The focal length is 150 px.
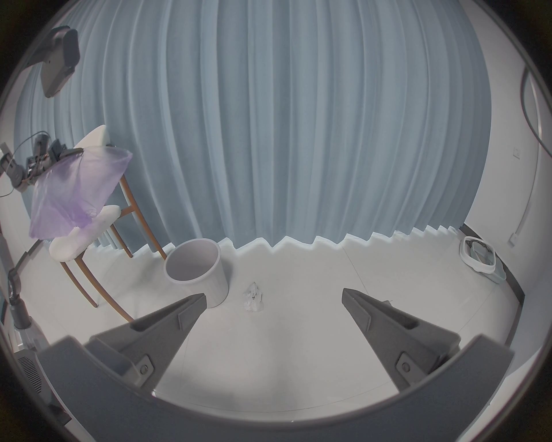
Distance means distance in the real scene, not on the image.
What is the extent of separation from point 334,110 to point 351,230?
66.1cm

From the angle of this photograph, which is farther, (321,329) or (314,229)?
(314,229)

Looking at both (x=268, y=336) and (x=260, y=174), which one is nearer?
(x=268, y=336)

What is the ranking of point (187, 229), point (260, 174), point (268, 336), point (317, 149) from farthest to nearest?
1. point (187, 229)
2. point (260, 174)
3. point (317, 149)
4. point (268, 336)

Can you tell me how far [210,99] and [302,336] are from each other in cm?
95.3

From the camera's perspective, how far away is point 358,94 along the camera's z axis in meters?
0.44

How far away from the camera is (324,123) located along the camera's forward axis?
0.50 m

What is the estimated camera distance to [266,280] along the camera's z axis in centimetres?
69.0

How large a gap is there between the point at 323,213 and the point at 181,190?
28.07 inches

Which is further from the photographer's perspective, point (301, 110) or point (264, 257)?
point (264, 257)

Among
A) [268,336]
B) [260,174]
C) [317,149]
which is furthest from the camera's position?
[260,174]

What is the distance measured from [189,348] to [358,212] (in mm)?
1029

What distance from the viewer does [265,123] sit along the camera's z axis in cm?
52.2

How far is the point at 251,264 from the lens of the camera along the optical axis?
77.6 centimetres

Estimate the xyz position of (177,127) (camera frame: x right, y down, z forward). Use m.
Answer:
(-0.398, -0.386, 0.472)

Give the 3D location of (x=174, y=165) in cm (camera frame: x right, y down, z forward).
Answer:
(-43.6, -24.5, 54.8)

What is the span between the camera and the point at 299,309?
561 millimetres

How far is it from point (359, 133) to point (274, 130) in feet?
1.22

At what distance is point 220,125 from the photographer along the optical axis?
478 millimetres

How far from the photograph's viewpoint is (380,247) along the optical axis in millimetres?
812

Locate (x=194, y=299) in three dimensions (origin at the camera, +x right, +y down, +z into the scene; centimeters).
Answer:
(-5.1, 5.0, 8.1)

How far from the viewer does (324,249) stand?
0.85 metres

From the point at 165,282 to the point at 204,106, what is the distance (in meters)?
0.88
